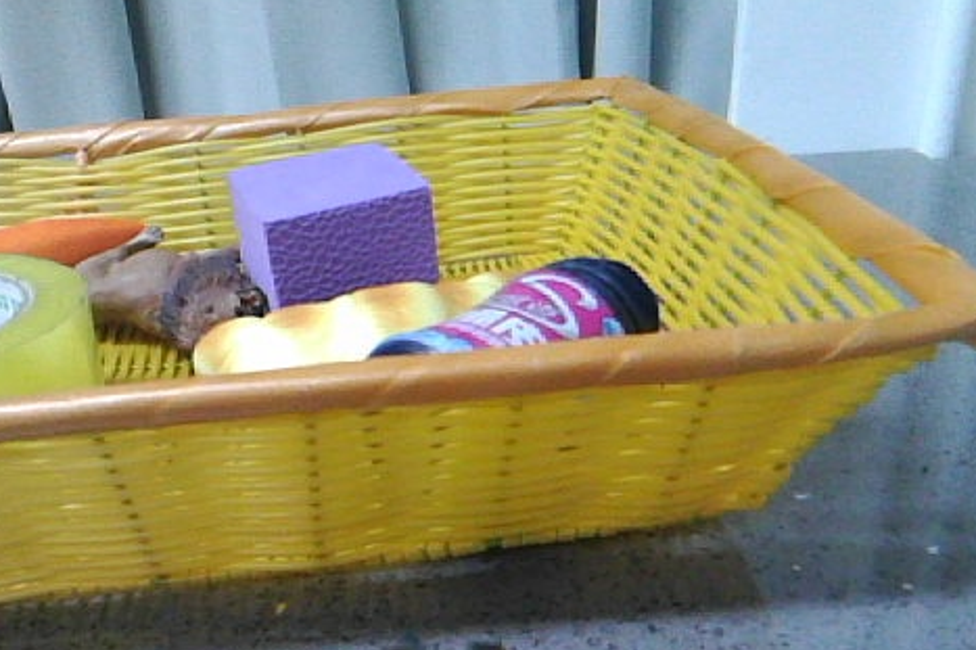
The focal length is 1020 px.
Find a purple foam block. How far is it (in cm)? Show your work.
Pixel: (331, 222)
Edge pixels: (240, 238), (432, 206)
Apparent span = √((432 - 240)² + (238 - 206)²) = 195 px
Actual span ≈ 6.9 cm
Distance from the camera = focal length · actual span / apparent span = 1020 · 6.9 / 195 = 36.1 cm
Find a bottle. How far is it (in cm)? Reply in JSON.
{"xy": [582, 295], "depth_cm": 27.3}
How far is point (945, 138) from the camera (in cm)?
59.9
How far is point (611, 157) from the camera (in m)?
0.414
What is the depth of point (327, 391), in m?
0.196
